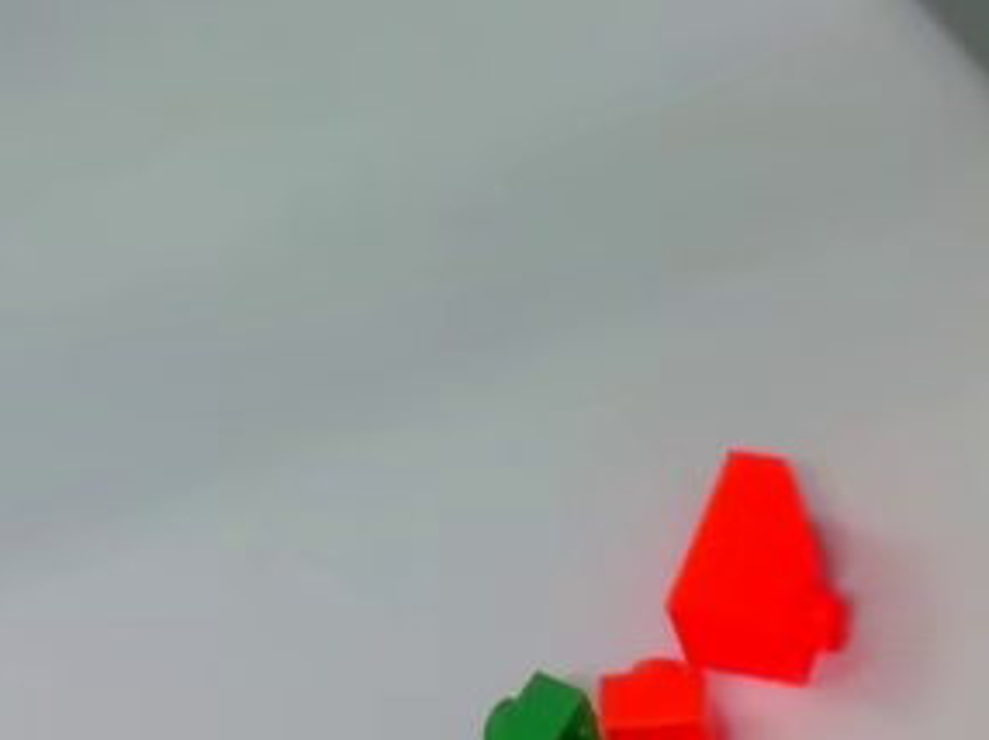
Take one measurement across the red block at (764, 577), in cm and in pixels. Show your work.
Real size ≈ 3.3 cm
Endpoints: (748, 672), (784, 460)
Size in the image = sqrt((784 - 748)^2 + (672 - 460)^2) = 215 px
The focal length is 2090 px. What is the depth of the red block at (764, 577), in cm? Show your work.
Distance from the camera = focal length * real size / size in the image = 2090 * 3.3 / 215 = 32.1 cm
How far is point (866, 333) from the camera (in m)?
0.354
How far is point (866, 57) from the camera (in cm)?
40.0
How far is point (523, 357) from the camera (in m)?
0.379
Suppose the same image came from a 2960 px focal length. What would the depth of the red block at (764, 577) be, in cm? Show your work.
Distance from the camera = focal length * real size / size in the image = 2960 * 3.3 / 215 = 45.4 cm
